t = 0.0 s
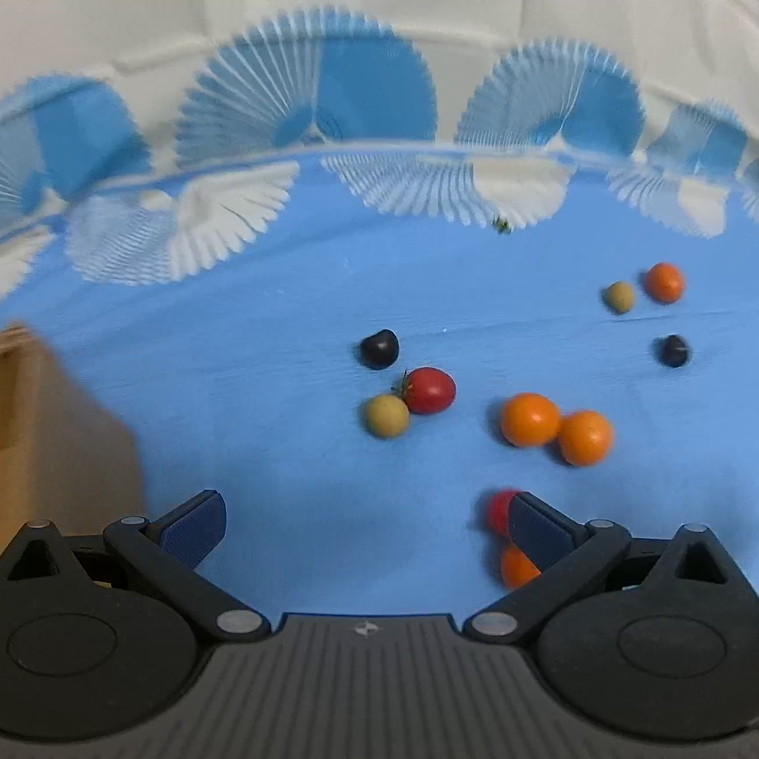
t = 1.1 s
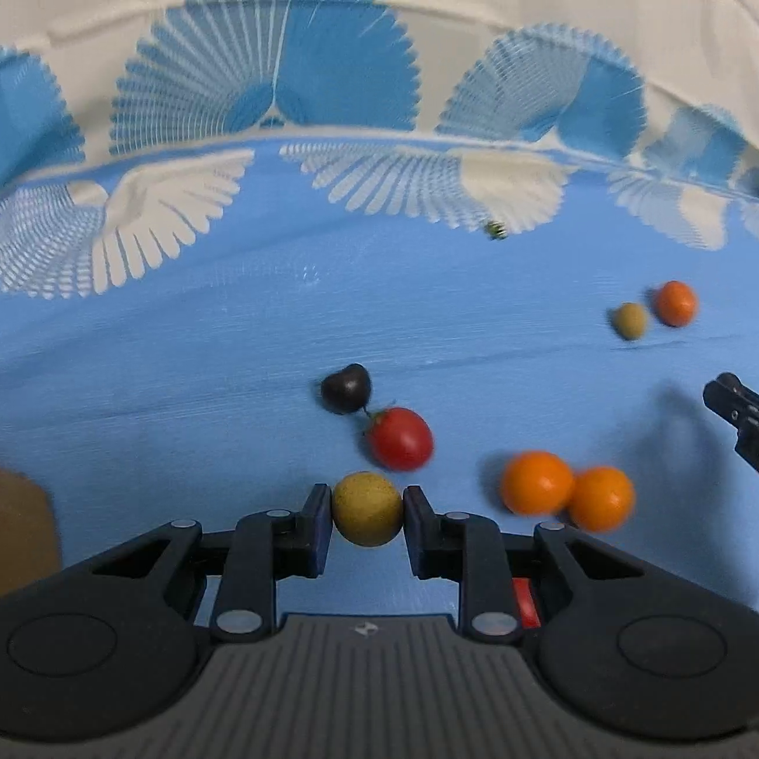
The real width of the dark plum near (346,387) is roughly 28 mm.
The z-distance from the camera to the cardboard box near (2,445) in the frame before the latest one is 219 mm.
